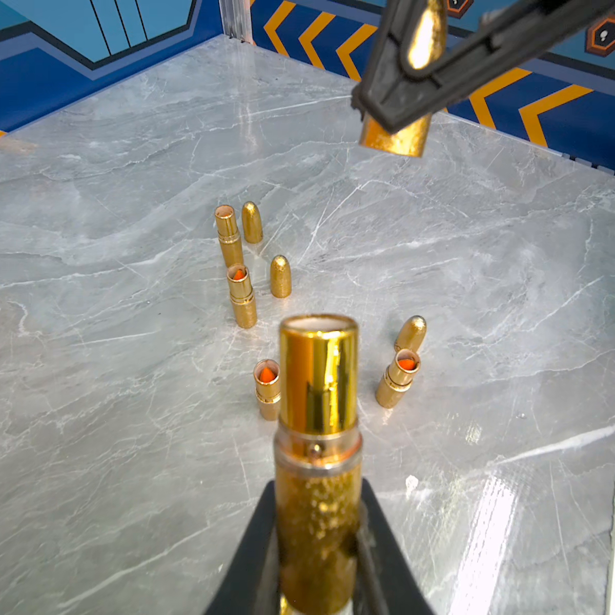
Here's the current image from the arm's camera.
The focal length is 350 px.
end effector to the bullet-shaped cap at pixel (280, 274) axial:
0.210 m
tool tip to the gold cap at pixel (317, 336):
0.054 m
left/right shift for the bullet-shaped cap at pixel (280, 274):
left by 0.033 m
